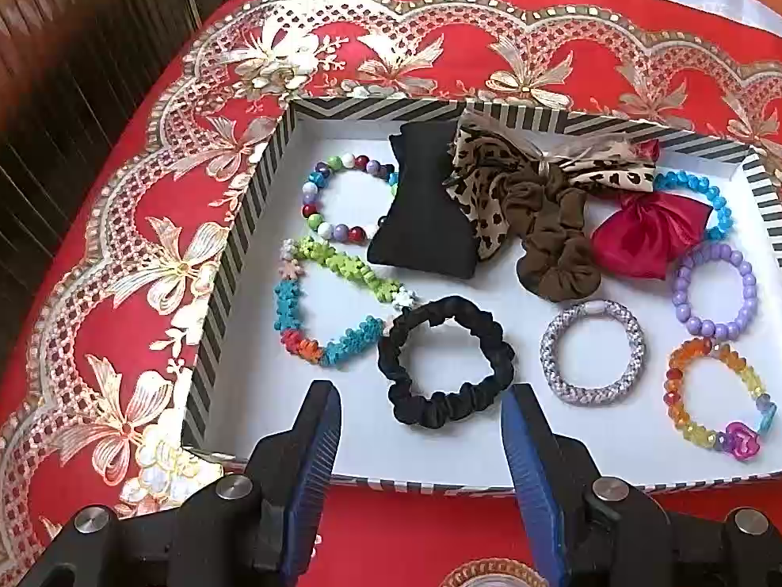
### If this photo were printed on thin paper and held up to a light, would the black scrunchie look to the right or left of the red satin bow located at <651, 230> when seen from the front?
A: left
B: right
A

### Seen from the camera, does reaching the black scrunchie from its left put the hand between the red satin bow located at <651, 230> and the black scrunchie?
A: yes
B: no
B

